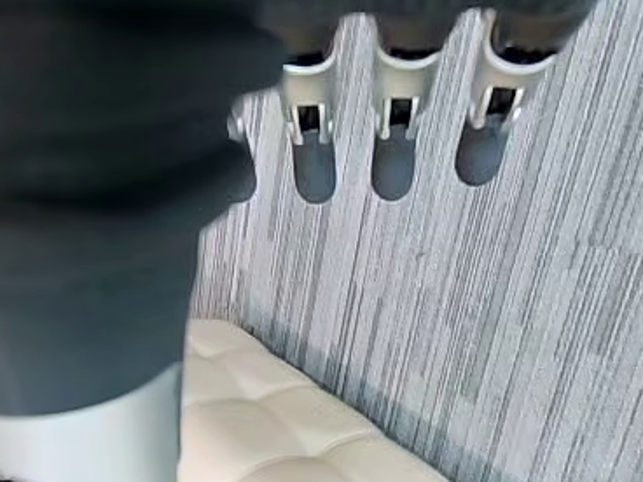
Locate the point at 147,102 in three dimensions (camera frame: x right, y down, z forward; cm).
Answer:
(-1.6, -1.3, 5.2)

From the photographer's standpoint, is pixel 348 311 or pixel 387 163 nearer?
pixel 387 163

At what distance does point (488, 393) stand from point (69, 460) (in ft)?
2.688

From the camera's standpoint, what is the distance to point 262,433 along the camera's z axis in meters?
0.779

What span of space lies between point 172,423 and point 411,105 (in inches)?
4.50

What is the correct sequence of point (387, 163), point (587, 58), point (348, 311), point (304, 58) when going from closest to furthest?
point (304, 58), point (387, 163), point (587, 58), point (348, 311)

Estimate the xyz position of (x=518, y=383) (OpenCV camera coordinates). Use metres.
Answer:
(0.274, 0.200, 0.770)

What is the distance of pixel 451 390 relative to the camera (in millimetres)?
852

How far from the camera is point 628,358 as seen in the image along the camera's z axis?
0.666m

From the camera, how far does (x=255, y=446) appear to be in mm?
741

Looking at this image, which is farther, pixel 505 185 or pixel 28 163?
pixel 505 185

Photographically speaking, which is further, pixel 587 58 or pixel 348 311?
pixel 348 311

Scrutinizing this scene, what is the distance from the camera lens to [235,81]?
6.2 cm

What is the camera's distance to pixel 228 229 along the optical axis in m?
1.406

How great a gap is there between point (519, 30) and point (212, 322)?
3.887 feet

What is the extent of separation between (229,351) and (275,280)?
221 millimetres

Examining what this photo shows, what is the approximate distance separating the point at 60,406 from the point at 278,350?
1.181 meters

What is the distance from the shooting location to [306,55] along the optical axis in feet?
0.417

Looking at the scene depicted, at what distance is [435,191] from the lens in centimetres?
90.6

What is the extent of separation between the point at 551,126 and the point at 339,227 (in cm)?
42.4

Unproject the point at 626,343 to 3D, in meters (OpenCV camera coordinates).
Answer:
(0.359, 0.123, 0.668)

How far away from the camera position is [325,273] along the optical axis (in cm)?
110.2

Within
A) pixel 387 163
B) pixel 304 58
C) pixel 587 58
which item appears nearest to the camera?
pixel 304 58
